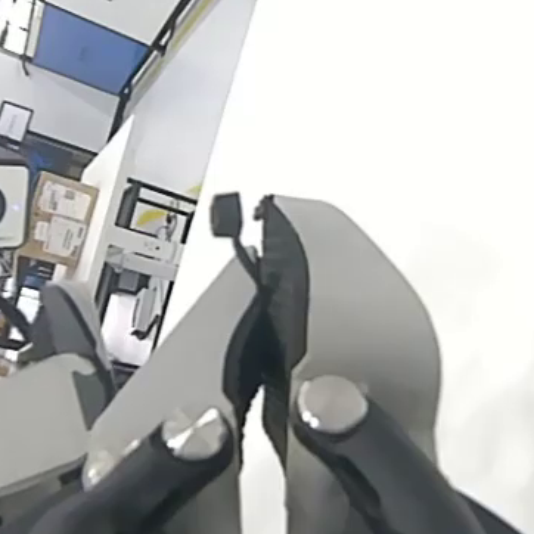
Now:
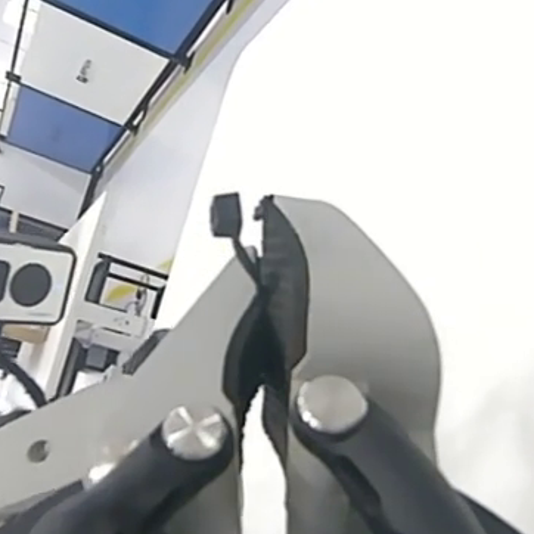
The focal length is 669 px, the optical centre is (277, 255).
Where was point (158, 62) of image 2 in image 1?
out of view
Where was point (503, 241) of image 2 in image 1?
out of view
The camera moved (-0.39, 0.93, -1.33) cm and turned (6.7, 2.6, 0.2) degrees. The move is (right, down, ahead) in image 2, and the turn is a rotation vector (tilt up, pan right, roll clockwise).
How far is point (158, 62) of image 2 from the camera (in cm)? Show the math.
Same point in image 1: out of view, so can't triangulate
Estimated depth ≈ 424.6 cm
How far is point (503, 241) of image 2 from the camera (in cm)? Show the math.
Same point in image 1: out of view, so can't triangulate
Estimated depth ≈ 27.5 cm
